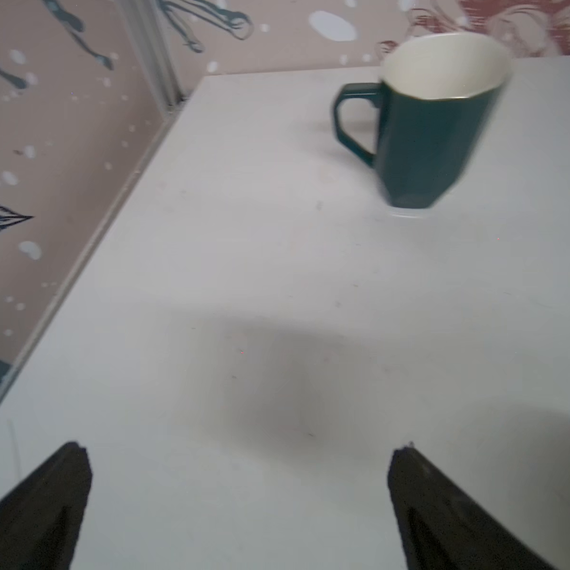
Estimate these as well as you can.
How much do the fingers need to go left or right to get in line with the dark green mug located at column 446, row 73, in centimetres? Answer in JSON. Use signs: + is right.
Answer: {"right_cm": 16.3}
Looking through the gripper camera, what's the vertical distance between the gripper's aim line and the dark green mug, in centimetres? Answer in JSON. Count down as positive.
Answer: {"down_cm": -10.9}
